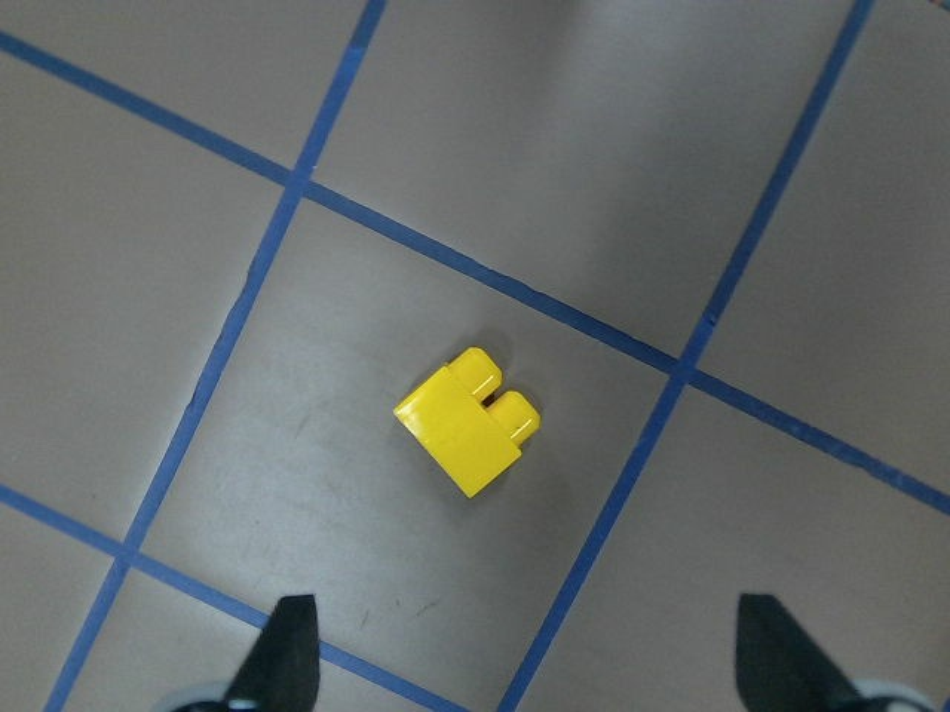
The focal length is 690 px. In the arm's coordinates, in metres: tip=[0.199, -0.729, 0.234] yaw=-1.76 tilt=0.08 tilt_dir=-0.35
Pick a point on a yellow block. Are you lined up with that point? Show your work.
Yellow block: at (472, 438)
Going straight down, the gripper lands at: (500, 455)
Error right in the image: about -0.015 m
Error up in the image: about 0.009 m
Image right, in the arm's axes = (cos(yaw), sin(yaw)) = (cos(-1.76), sin(-1.76)) = (-0.188, -0.982)
Image up, in the arm's axes = (-sin(yaw), cos(yaw)) = (0.982, -0.188)
Move = error right * image right + error up * image up = -0.015 * (-0.188, -0.982) + 0.009 * (0.982, -0.188) = (0.012, 0.013) m
New position = tip + move = (0.199, -0.729) + (0.012, 0.013) = (0.211, -0.716) m
Length of the move = sqrt(0.012^2 + 0.013^2) = 0.018 m
Lined up (within 0.02 m)? 0.018 < 0.02, so yes
